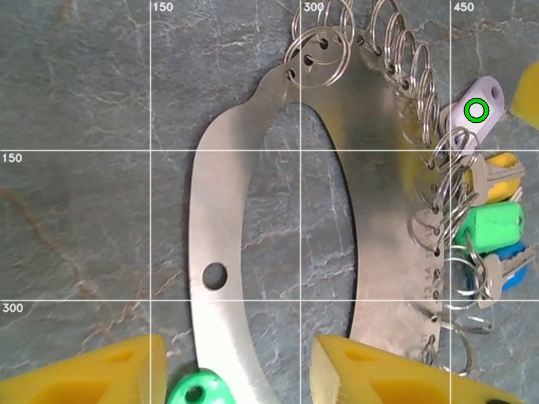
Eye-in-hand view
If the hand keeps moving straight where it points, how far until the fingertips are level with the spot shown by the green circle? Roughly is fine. Along the tool axis, the spot shown by the green circle sits beyond the tool tip by 13 centimeters.
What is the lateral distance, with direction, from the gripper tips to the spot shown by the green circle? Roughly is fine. Laterally, the spot shown by the green circle lies away from the gripper tips by 11 centimeters to the right.
